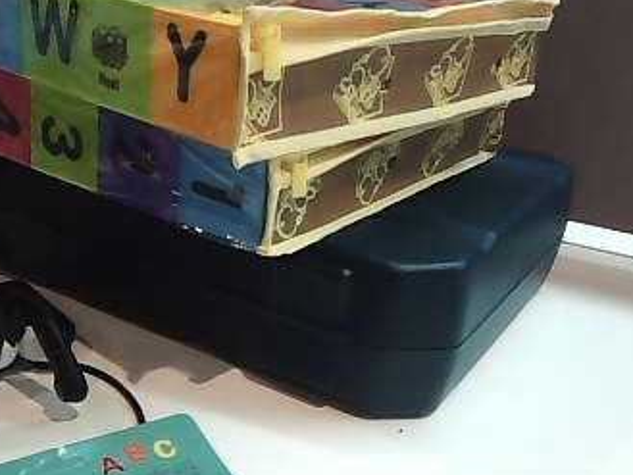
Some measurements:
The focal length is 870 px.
**Question:** Locate the dark case and estimate the distance from the camera (inches).
**Answer:** column 329, row 300, 16.9 inches

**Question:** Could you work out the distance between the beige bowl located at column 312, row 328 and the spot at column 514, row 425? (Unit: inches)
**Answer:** Beige bowl not found

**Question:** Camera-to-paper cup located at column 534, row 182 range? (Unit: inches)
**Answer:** Not in the image

